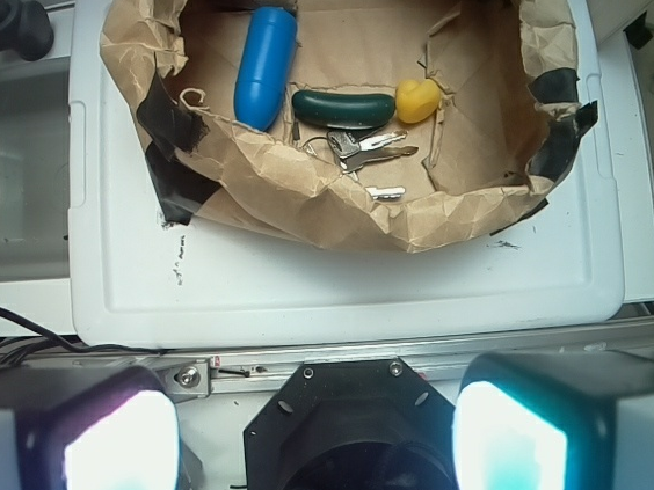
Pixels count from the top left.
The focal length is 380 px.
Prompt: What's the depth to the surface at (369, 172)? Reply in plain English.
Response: I'd say 28.3 cm.

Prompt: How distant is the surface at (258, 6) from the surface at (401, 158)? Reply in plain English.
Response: Roughly 15.7 cm.

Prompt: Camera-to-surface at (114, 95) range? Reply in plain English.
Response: It's roughly 27.9 cm from the lens.

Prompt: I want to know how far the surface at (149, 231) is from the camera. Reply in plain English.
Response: 27.3 cm from the camera.

